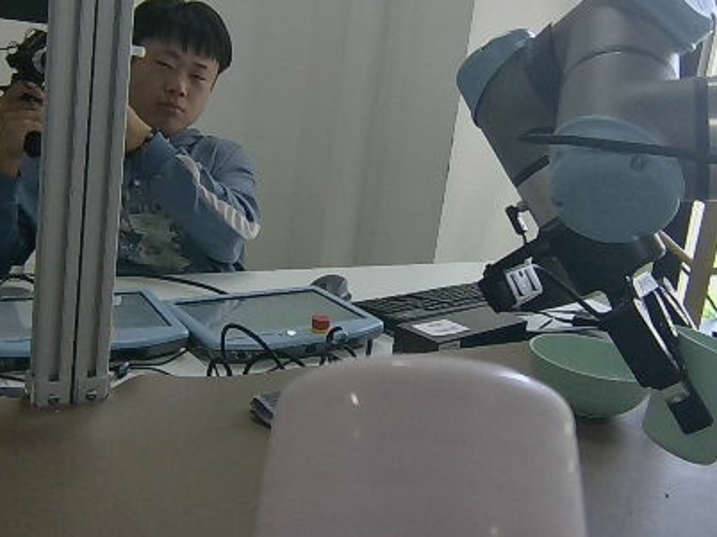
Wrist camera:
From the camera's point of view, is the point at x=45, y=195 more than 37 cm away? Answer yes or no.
Yes.

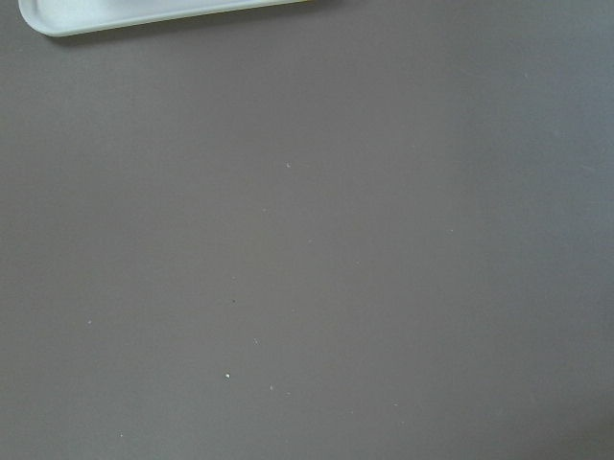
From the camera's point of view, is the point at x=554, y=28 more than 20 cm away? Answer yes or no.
Yes.

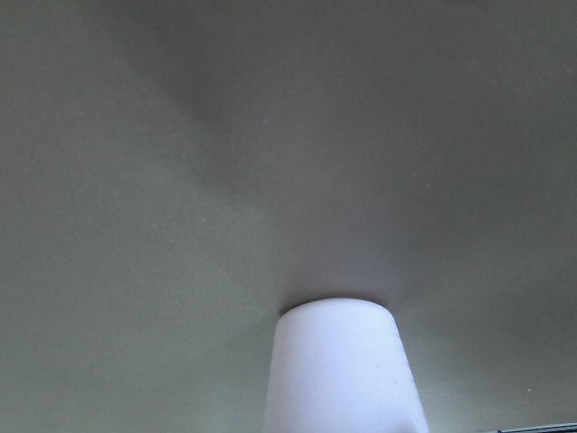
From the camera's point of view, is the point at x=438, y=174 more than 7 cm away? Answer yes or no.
Yes.

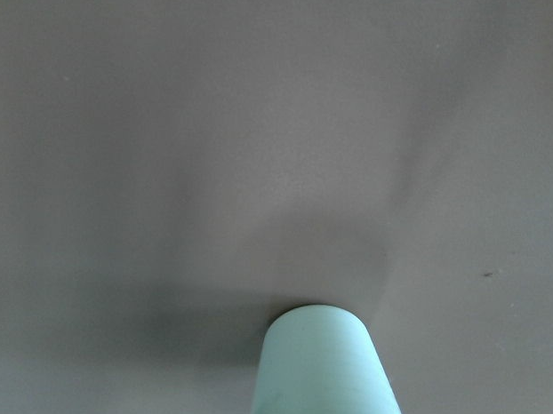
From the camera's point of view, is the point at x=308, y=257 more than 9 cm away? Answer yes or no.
Yes.

